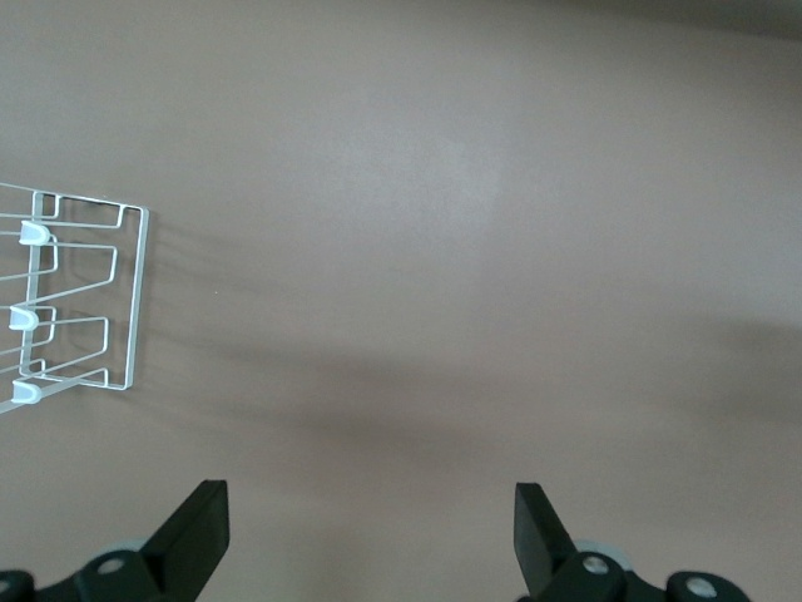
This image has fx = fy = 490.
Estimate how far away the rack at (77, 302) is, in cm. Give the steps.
Real span ≈ 23.2 cm
Opposite edges: (74, 196), (74, 385)
Apparent span = 385 - 196 = 189 px
Distance from the camera = focal length × real span / apparent span = 490 × 23.2 / 189 = 60.1 cm
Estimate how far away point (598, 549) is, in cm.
63.8
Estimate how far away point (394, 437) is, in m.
0.612
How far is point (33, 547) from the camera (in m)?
0.635
